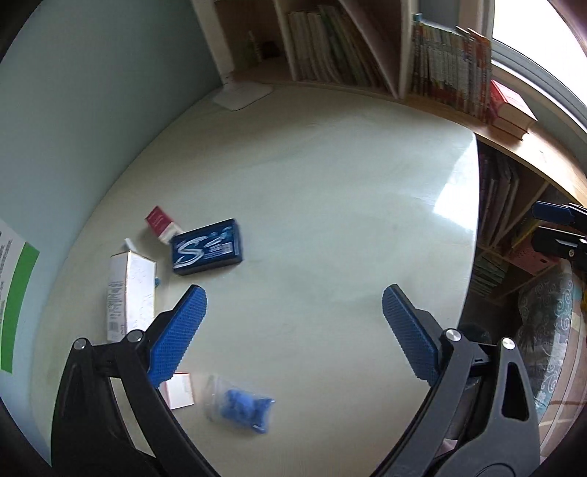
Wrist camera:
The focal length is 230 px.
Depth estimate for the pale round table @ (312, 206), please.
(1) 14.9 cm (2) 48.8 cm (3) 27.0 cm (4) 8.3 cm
3
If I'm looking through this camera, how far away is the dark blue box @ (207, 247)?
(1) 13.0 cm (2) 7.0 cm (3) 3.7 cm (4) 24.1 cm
4
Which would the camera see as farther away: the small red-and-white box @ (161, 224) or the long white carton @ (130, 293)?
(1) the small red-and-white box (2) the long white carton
1
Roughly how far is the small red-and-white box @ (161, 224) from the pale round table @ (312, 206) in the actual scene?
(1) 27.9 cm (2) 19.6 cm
2
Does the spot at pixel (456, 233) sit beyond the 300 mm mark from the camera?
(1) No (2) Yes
1
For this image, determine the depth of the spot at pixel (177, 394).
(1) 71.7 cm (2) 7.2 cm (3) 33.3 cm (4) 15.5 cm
4
